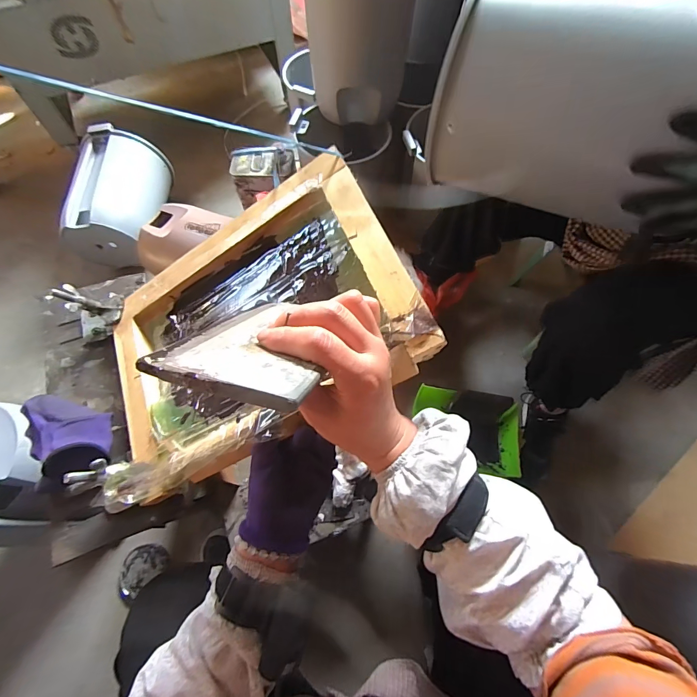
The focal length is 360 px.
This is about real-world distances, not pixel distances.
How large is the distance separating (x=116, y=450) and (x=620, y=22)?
2.306 ft

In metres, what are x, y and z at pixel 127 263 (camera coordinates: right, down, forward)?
(-0.728, -0.280, 1.189)

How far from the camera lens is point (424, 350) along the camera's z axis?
0.995 feet

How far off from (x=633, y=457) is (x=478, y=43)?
3.266ft

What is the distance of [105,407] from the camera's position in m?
0.47

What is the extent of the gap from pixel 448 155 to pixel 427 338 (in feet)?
1.01

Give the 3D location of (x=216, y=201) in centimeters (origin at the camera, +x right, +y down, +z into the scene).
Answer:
(-50.8, -56.6, 138.8)

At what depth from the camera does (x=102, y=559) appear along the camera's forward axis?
0.89 meters

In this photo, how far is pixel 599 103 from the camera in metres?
0.37

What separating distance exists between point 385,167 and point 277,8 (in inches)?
29.05

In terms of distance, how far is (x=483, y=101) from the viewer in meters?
0.42

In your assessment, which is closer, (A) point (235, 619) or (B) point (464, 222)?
(A) point (235, 619)

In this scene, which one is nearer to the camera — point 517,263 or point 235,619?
point 235,619

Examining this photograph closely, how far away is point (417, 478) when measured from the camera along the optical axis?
0.858 ft

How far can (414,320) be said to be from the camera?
312 millimetres

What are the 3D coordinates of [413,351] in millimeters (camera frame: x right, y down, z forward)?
(55, 2, 306)

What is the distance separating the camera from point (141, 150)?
110.0 cm

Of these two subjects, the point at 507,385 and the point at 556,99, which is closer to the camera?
the point at 556,99

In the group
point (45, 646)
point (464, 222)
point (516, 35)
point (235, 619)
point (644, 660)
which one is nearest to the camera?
point (644, 660)

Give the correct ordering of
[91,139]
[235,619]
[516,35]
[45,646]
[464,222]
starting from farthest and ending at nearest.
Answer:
[91,139] → [45,646] → [464,222] → [516,35] → [235,619]

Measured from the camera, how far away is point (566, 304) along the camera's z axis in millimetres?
605

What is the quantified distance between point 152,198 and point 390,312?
113.4 centimetres

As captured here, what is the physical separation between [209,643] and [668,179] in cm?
62.9
